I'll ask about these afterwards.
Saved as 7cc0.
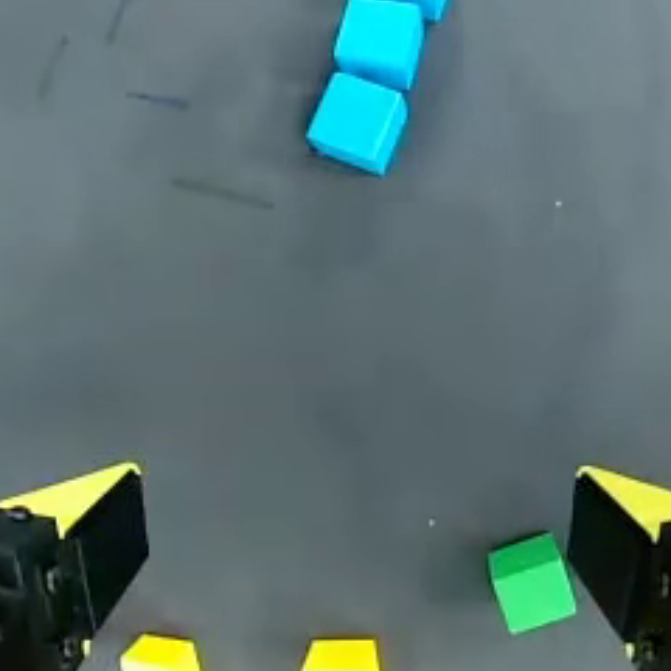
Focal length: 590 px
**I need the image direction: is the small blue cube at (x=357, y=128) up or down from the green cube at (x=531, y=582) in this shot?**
up

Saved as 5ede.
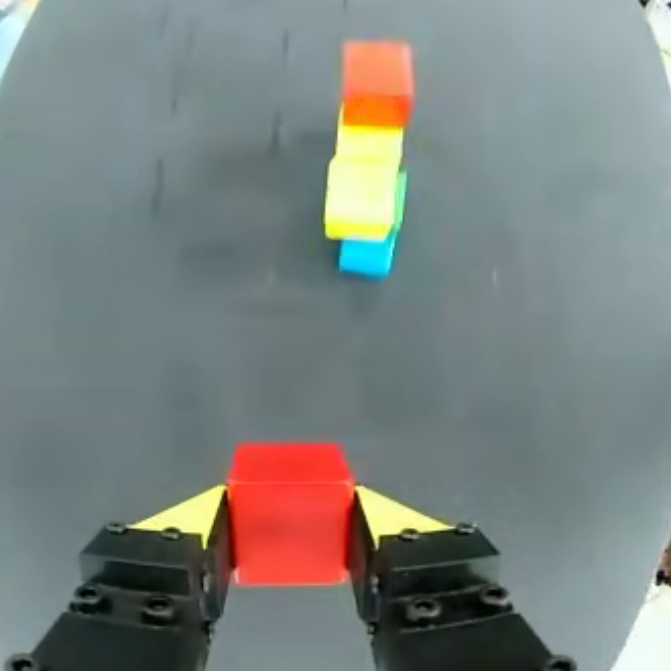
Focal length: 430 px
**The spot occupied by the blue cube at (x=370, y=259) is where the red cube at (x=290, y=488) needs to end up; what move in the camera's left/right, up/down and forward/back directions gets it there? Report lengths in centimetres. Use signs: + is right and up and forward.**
(4.8, 8.0, 14.5)

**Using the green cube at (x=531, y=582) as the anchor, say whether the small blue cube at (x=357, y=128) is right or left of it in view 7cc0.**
left

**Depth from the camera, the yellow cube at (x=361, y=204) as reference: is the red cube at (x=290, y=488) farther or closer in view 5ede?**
closer

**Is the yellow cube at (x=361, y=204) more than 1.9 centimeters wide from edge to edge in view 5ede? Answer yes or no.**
Yes.

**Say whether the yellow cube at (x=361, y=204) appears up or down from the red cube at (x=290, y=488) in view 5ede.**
up

